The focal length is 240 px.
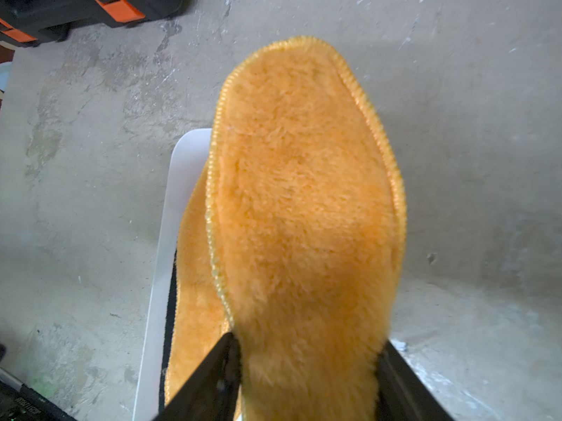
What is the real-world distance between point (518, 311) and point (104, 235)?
1.369 feet

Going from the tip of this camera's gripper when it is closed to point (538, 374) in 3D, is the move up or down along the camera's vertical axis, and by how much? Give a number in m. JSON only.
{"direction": "down", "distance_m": 0.052}

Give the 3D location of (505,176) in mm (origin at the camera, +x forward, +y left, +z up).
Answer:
(161, -167, 23)

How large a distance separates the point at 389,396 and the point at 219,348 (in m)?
0.057

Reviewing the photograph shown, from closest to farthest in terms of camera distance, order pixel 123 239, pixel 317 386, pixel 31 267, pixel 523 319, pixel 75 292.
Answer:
1. pixel 317 386
2. pixel 523 319
3. pixel 123 239
4. pixel 75 292
5. pixel 31 267

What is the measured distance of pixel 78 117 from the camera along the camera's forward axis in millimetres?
359

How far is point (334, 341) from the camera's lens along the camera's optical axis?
0.078m

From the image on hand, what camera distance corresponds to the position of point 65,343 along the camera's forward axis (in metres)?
0.318

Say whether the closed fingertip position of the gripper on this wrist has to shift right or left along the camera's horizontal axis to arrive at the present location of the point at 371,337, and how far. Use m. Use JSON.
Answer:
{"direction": "right", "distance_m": 0.021}

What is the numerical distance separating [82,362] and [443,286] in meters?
0.400

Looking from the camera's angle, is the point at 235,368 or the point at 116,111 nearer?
the point at 235,368

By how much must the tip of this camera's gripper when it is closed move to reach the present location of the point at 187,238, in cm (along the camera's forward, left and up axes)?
(12.0, 9.0, 2.8)

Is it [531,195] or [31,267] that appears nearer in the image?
[531,195]

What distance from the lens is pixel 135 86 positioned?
32.2 cm

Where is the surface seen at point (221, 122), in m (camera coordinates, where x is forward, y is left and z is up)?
(0.092, 0.022, 0.031)

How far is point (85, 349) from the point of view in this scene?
11.97 inches

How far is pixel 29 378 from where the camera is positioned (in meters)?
0.336

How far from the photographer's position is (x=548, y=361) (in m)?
0.141

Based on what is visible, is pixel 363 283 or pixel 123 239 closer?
pixel 363 283

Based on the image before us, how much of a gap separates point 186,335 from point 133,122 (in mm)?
253

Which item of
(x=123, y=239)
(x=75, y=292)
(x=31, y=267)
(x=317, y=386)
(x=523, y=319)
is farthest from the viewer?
(x=31, y=267)

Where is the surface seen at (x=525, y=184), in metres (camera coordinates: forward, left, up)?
(0.156, -0.177, 0.017)

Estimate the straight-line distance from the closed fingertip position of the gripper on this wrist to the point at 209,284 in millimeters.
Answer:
127

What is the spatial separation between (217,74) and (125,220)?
19.4 cm

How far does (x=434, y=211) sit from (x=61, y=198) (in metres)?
0.457

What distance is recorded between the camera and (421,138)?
18.6cm

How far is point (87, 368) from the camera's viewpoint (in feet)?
0.984
